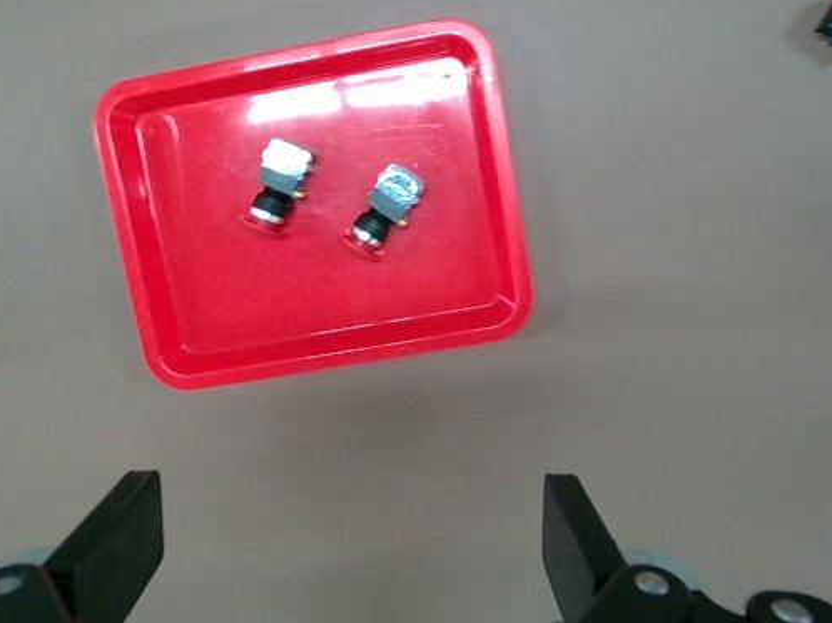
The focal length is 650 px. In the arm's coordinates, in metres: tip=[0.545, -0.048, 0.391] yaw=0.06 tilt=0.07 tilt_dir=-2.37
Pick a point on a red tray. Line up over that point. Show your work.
Red tray: pixel (208, 303)
Spot straight below the gripper: (408, 254)
Gap right in the picture ≈ -0.176 m
Gap up in the picture ≈ -0.042 m
Picture right, in the arm's axes = (cos(yaw), sin(yaw)) = (cos(0.06), sin(0.06)) = (0.998, 0.060)
Picture up, in the arm's axes = (-sin(yaw), cos(yaw)) = (-0.060, 0.998)
Move = gap right × picture right + gap up × picture up = -0.176 × (0.998, 0.060) + (-0.042) × (-0.060, 0.998) = (-0.173, -0.052) m
New position = tip + move = (0.545, -0.048) + (-0.173, -0.052) = (0.372, -0.100) m
Length of the move = √((-0.173)² + (-0.052)²) = 0.181 m
Lined up to begin with (within 0.02 m)? 0.181 ≥ 0.02, so no
